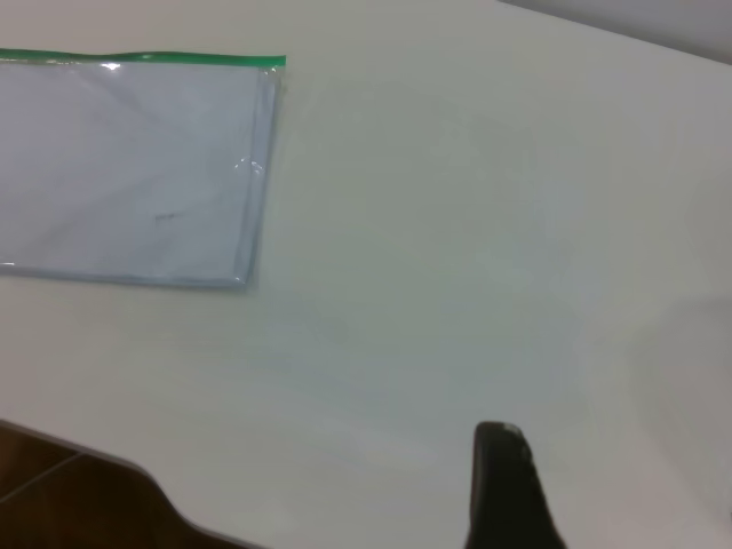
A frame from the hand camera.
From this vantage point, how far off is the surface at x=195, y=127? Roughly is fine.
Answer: It's about 59 cm away.
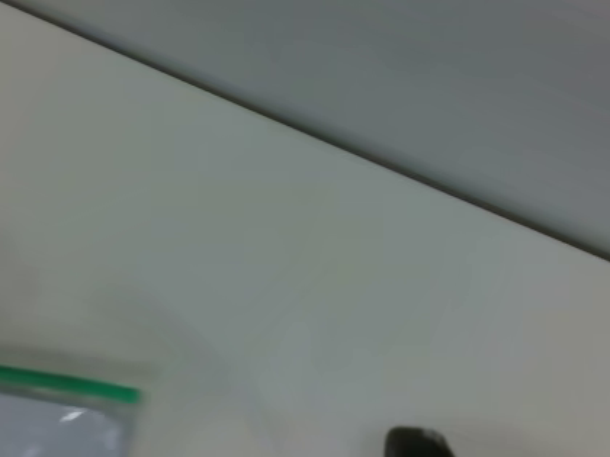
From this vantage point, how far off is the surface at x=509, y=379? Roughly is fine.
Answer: It's about 57 cm away.
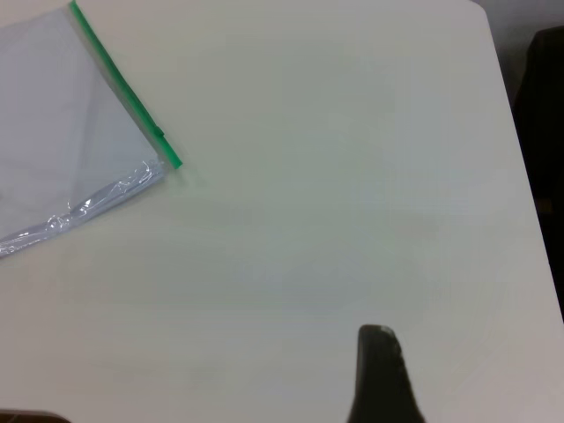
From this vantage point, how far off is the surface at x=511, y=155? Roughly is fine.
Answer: It's about 59 cm away.
